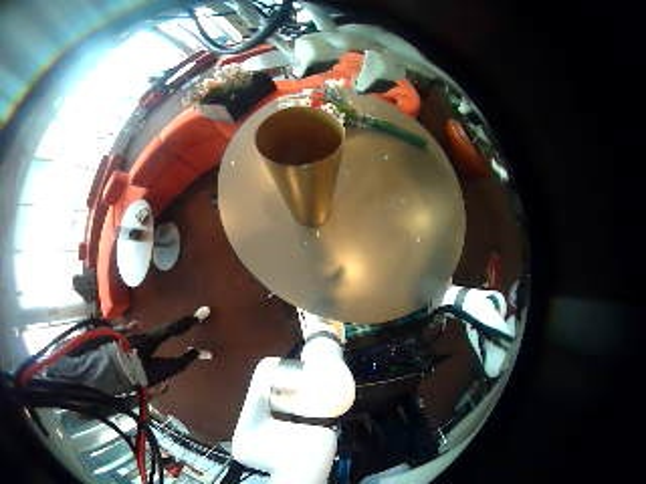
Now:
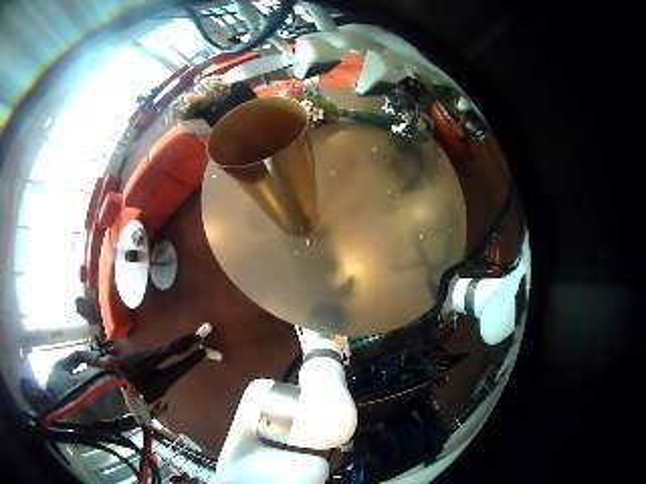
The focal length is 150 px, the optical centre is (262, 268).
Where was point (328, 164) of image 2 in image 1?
[342, 164]
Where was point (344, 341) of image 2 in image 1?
[341, 327]
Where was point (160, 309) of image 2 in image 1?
[160, 290]
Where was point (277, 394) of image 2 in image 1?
[285, 368]
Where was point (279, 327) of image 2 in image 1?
[277, 315]
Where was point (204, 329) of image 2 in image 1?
[203, 312]
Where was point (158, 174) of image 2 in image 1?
[168, 155]
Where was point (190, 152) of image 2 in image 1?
[204, 136]
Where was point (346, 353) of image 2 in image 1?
[342, 339]
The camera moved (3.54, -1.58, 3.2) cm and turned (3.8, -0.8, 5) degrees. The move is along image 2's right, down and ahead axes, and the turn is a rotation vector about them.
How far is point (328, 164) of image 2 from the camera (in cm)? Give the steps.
Match in image 1: (342, 164)
Lens distortion: too large to triangulate
Depth ≈ 34.0 cm
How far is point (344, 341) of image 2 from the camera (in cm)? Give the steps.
Match in image 1: (341, 327)
Lens distortion: too large to triangulate
Depth ≈ 37.0 cm
